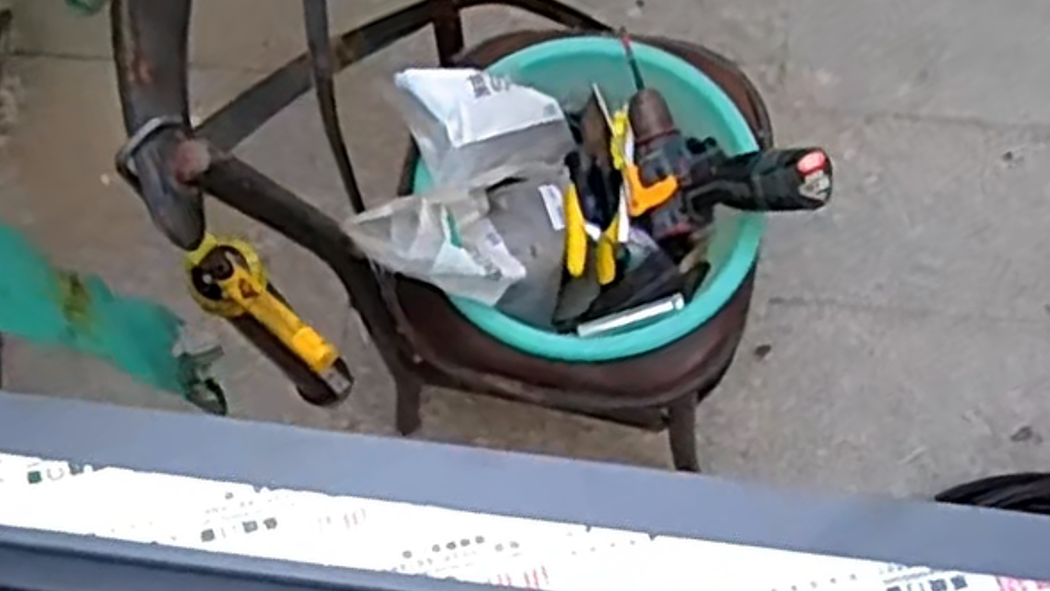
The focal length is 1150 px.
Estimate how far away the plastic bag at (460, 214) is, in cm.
103.9
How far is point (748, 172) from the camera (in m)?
0.99
